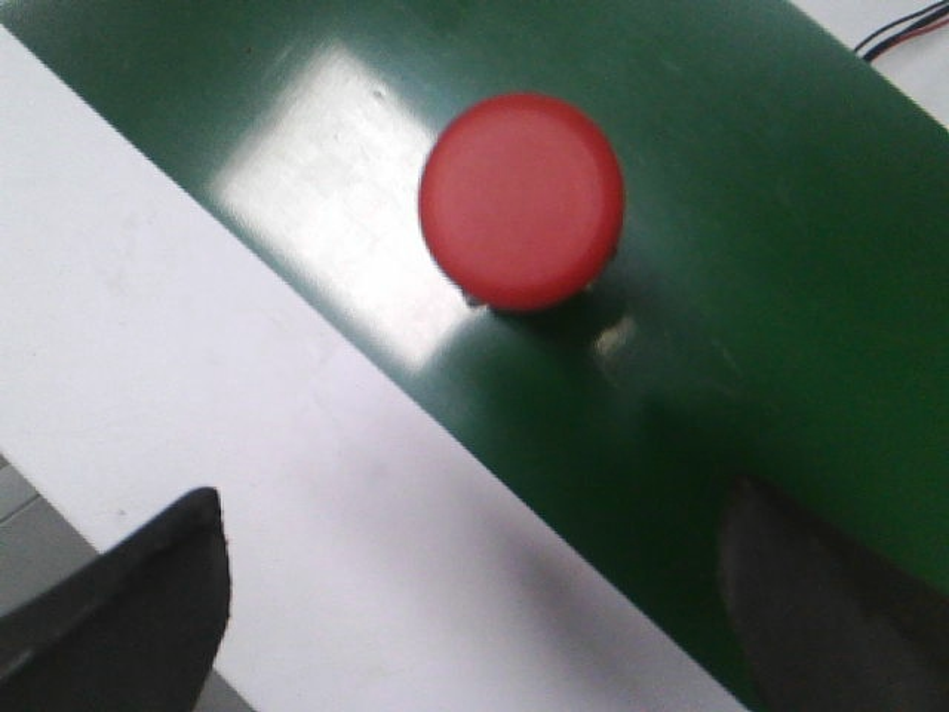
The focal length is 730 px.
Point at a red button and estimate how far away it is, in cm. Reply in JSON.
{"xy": [522, 178], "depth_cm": 10.4}
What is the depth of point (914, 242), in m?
0.19
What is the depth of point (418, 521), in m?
0.28
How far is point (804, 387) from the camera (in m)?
0.20
